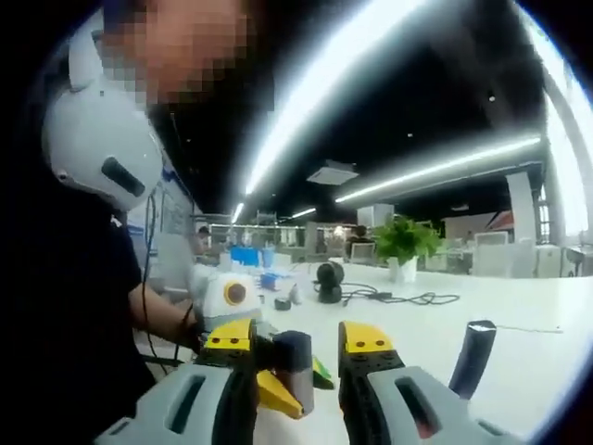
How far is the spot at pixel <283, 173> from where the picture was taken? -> 14.3 feet
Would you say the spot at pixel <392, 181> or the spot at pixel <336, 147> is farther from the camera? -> the spot at pixel <392, 181>
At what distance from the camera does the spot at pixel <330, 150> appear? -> 10.8 feet
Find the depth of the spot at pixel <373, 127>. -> 8.2 feet
